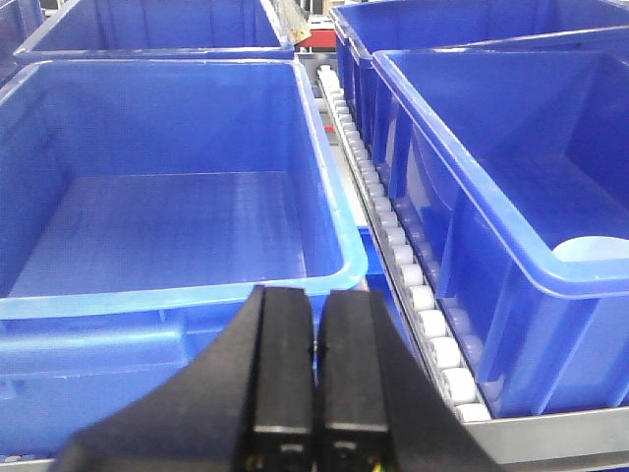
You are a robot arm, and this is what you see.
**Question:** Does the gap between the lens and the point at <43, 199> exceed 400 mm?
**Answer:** Yes

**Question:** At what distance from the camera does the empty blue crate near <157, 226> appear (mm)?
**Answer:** 573 mm, roughly.

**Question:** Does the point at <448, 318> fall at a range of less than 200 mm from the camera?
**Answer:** No

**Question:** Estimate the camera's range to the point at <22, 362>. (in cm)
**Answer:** Somewhere near 25.8 cm.

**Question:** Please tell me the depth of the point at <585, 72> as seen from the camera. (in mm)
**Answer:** About 689 mm from the camera.

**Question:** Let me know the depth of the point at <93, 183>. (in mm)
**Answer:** The camera is 642 mm from the point at <93, 183>.

